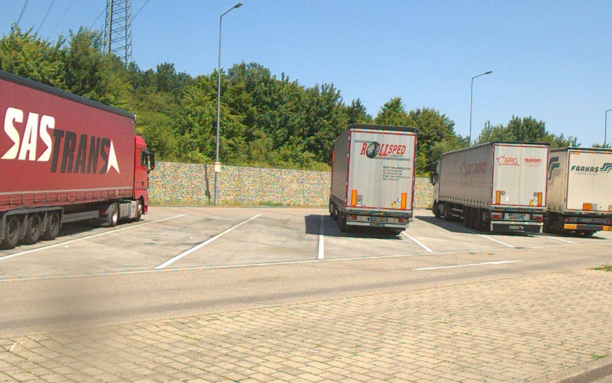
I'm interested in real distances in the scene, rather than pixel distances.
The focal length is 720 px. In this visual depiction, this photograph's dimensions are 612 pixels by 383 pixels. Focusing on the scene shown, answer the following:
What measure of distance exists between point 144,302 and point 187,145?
41.1 metres

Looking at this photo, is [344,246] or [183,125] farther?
[183,125]

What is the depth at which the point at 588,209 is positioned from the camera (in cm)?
3264

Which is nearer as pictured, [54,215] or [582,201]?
[54,215]

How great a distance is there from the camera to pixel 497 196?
31.8m

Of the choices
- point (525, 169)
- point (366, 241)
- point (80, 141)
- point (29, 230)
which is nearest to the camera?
point (29, 230)

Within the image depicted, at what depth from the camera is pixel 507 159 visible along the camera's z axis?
31738mm

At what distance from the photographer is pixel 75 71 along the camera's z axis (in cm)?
4621

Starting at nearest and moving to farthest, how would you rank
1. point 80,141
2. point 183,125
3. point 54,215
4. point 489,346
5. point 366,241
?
point 489,346 → point 54,215 → point 80,141 → point 366,241 → point 183,125

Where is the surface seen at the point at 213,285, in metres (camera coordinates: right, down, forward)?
(-1.61, 1.56, 12.59)

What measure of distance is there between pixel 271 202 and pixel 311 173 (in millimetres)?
5242

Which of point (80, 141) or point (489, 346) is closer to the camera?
point (489, 346)

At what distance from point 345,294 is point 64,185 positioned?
1239cm

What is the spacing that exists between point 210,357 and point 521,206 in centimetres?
2746

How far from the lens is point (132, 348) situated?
6568 mm

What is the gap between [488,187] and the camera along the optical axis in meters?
32.1

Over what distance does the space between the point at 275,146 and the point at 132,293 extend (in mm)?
46029

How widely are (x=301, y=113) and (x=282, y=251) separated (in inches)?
1559

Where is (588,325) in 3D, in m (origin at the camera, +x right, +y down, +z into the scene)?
(3.38, 1.52, 8.43)

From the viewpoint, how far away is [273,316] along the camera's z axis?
8.47 meters

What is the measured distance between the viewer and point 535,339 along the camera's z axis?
297 inches

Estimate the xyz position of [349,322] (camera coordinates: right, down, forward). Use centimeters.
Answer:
(50, 141, 810)

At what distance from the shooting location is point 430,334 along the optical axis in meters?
7.67
